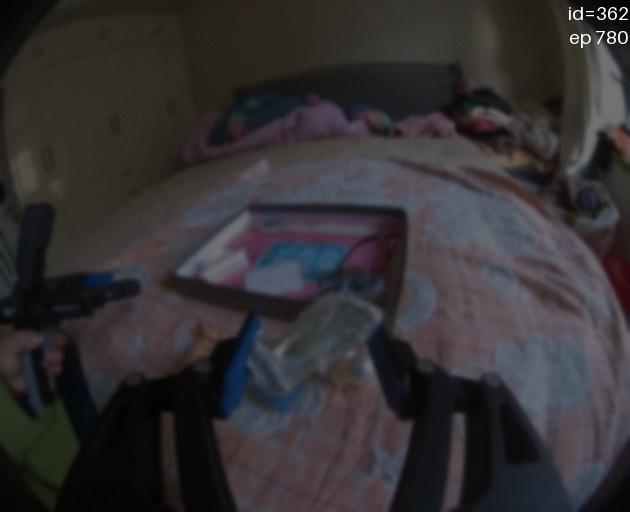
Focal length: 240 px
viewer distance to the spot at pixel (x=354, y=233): 386 millimeters.
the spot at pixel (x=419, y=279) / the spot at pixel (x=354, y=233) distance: 145 millimeters.
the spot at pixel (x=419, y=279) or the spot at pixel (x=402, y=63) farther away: The spot at pixel (x=402, y=63).
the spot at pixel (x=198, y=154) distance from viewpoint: 1512 millimeters.
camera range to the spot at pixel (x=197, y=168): 1360 millimeters.
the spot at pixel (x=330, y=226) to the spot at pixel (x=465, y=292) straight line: 246 millimeters.
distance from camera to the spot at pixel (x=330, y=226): 412 millimeters.
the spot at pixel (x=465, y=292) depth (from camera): 236 millimeters.
